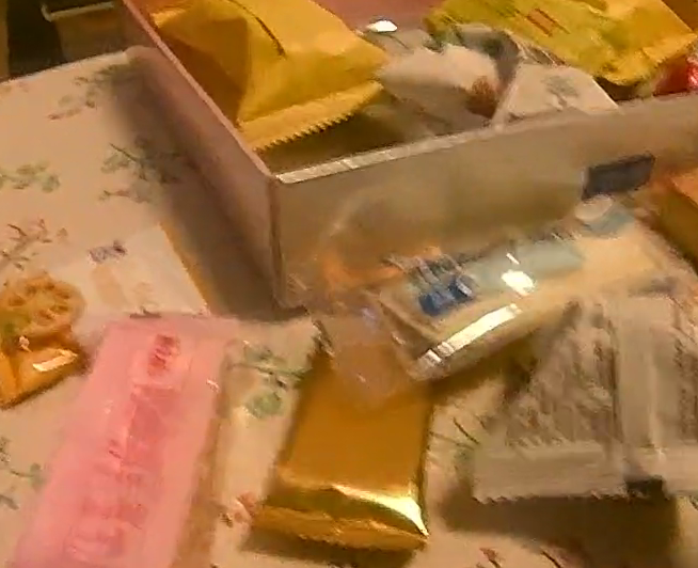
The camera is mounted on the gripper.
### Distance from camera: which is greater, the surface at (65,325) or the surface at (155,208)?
The surface at (155,208)

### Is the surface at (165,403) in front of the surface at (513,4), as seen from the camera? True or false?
True

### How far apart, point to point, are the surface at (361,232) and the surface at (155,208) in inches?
Roughly 3.6 inches

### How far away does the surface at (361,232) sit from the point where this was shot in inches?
Roughly 9.1 inches

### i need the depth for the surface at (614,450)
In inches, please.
Roughly 6.5 inches

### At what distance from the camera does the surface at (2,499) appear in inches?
Roughly 7.5 inches

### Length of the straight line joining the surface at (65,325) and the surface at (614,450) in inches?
Roughly 6.0 inches

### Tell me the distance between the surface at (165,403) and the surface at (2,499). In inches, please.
Roughly 2.2 inches

